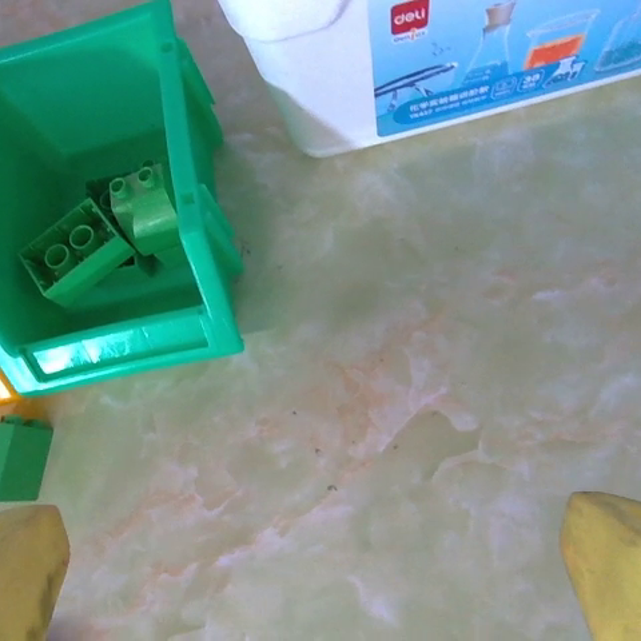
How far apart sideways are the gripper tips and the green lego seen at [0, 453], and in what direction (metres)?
0.15 m left, approximately.
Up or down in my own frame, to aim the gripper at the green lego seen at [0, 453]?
You'd move down.
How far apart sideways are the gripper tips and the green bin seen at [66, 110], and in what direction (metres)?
0.14 m left, approximately.
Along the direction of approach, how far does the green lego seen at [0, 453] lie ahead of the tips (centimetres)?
That'd be 14 cm.
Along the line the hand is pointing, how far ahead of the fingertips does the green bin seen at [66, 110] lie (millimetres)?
That'd be 263 mm.
